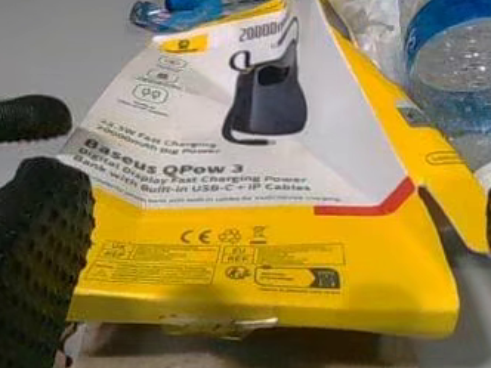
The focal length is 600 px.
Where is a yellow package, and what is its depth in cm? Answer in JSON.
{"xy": [259, 167], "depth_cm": 18.7}
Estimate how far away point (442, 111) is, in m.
0.188
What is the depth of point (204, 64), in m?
0.264
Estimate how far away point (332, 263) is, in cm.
14.2
